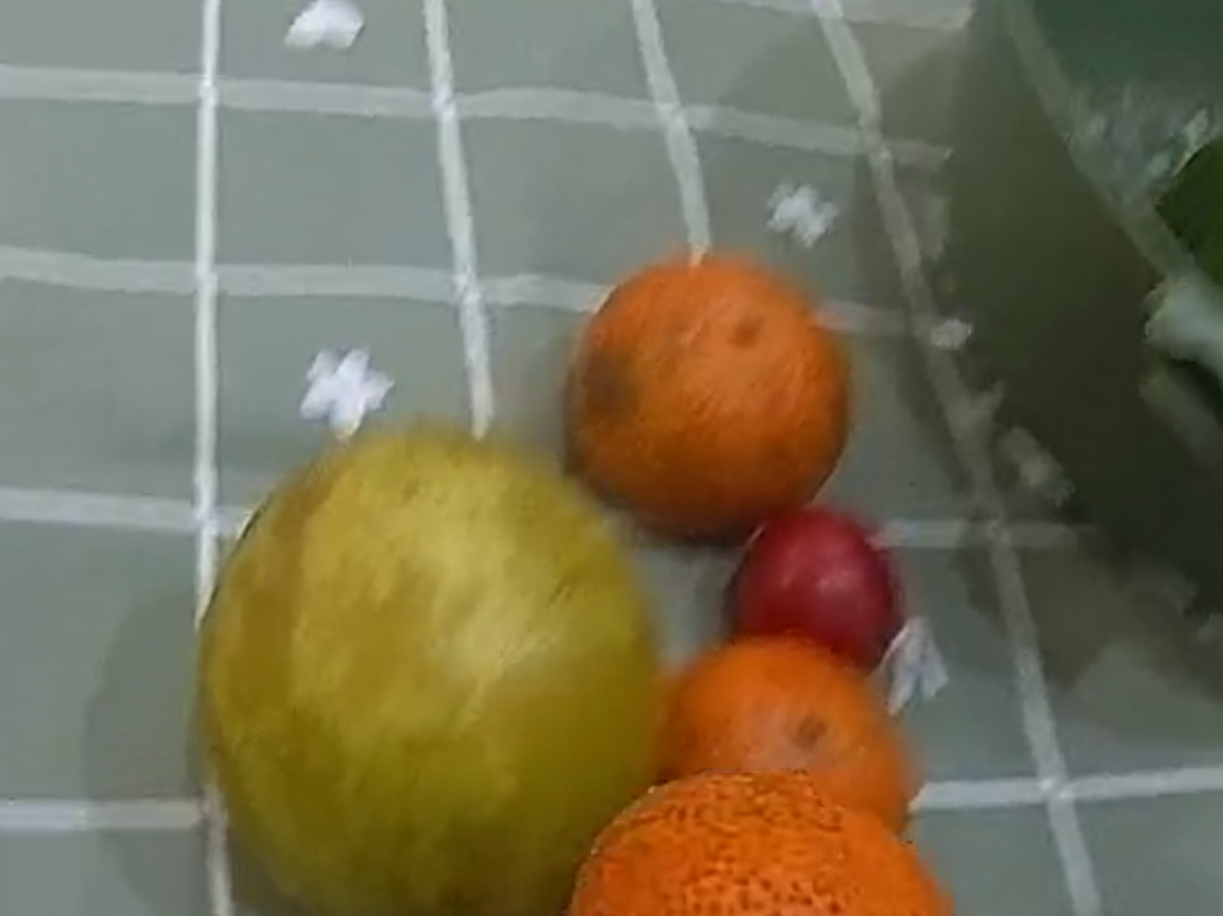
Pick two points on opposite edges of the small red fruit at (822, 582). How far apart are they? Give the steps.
Actual span ≈ 2.7 cm
Edges: (742, 561), (900, 604)
Apparent span = √((900 − 742)² + (604 − 561)²) = 164 px
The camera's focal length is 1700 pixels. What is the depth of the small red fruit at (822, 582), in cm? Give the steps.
Depth = focal length × actual span / apparent span = 1700 × 2.7 / 164 = 28.0 cm
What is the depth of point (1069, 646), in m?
0.309
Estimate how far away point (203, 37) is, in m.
0.313
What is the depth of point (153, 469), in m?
0.261
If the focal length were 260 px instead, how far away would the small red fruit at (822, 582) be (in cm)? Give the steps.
Depth = focal length × actual span / apparent span = 260 × 2.7 / 164 = 4.3 cm
